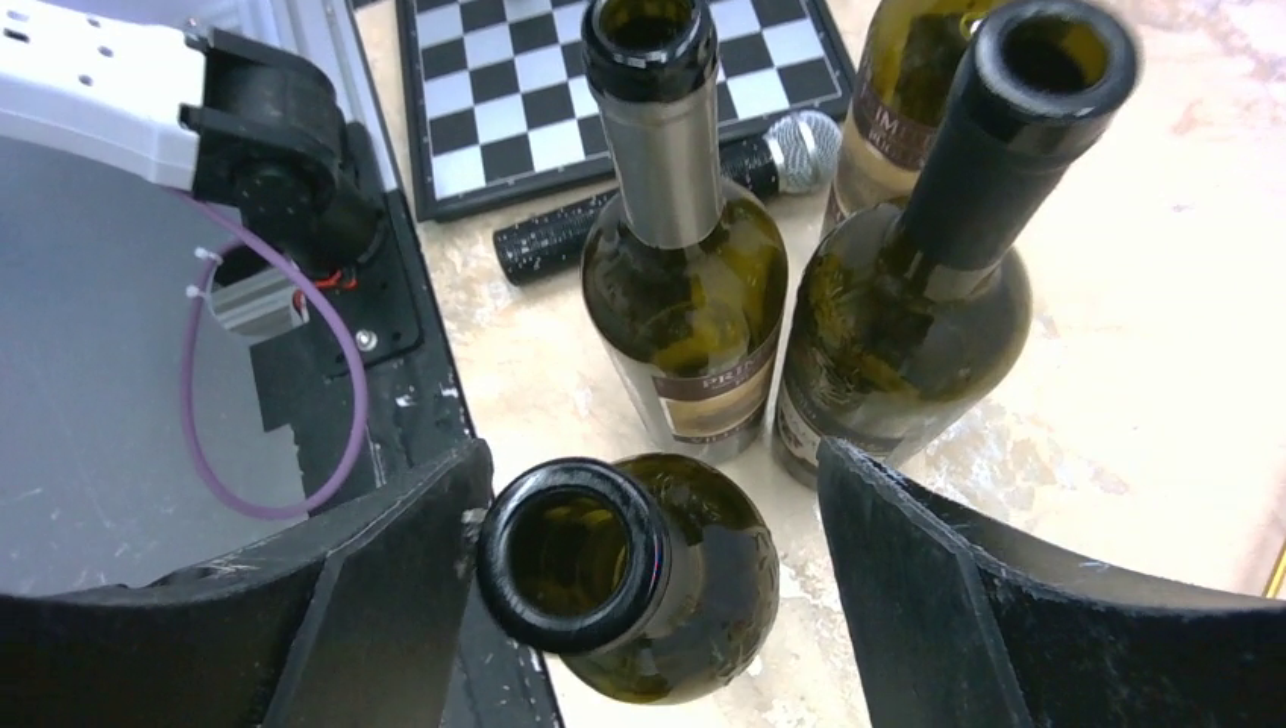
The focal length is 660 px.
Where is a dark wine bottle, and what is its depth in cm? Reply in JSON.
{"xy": [684, 251], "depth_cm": 19.4}
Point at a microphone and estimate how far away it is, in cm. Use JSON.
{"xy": [778, 163], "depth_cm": 41.1}
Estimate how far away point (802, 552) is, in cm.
37.1
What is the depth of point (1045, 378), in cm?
38.7
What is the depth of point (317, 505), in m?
0.388
